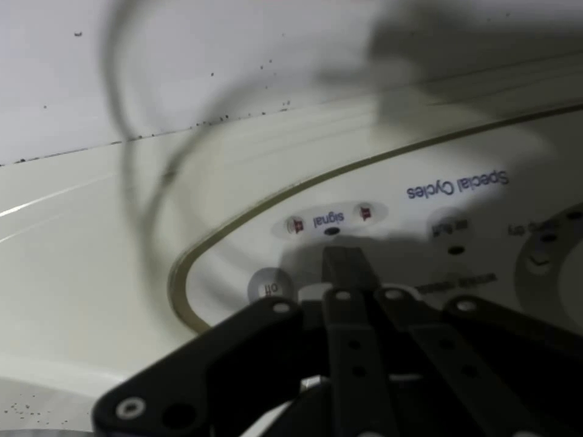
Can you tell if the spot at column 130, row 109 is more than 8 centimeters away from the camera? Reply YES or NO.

YES.

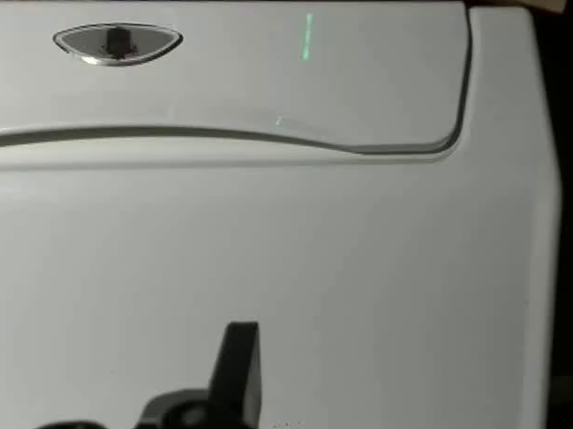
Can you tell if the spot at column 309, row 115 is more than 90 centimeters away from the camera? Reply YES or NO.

NO.

